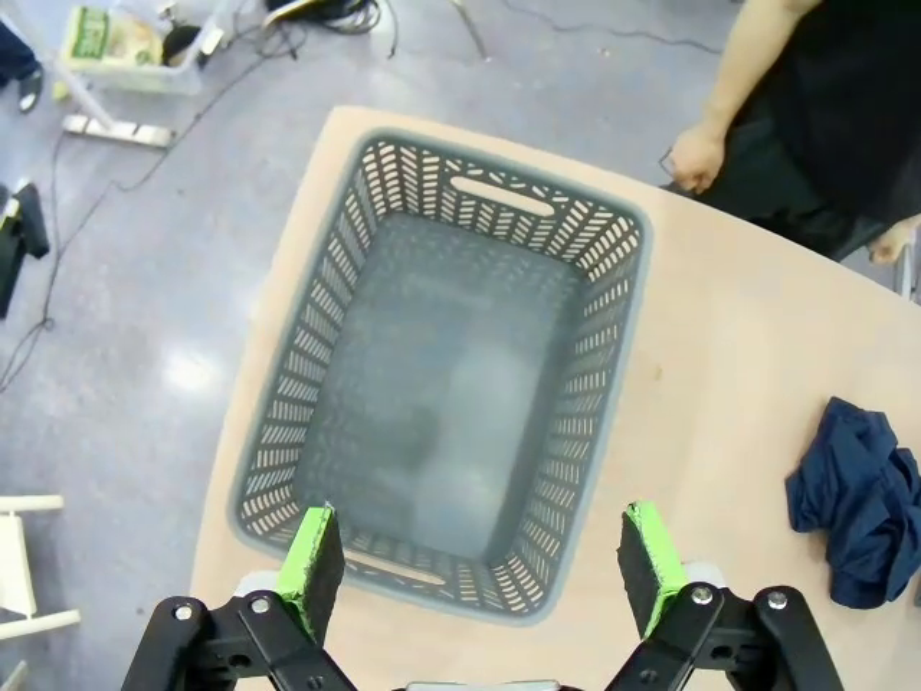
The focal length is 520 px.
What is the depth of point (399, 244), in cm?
46.4
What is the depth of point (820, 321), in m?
0.487
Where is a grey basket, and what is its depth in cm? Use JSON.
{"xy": [442, 387], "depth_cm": 45.1}
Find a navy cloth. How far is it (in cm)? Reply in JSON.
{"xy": [855, 485], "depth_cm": 39.4}
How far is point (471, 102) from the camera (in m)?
1.445
